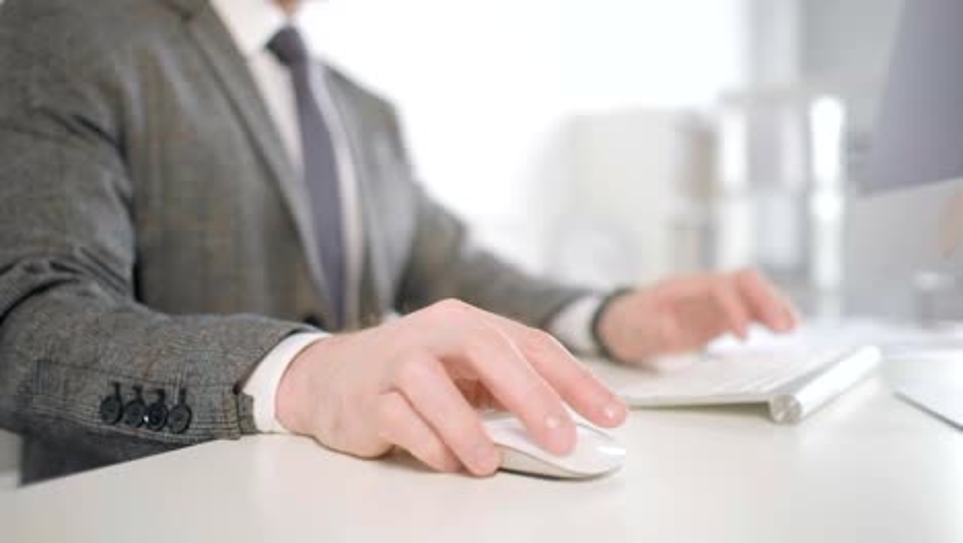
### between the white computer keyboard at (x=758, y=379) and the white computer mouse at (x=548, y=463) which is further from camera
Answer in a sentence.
The white computer keyboard is more distant.

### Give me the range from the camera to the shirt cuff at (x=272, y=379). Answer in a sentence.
Its depth is about 80.4 cm.

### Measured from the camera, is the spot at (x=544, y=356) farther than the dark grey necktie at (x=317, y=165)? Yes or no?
No

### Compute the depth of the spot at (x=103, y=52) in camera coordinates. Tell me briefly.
Roughly 107.0 cm from the viewpoint.

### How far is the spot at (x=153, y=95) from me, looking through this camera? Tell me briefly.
Maybe 110.3 cm.

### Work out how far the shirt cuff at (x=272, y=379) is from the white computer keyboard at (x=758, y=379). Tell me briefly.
Around 35.7 cm, point to point.

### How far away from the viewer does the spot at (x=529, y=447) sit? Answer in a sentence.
It's 71.5 cm away.

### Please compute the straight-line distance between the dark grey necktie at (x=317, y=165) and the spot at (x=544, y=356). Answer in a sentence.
The distance is about 57.8 cm.

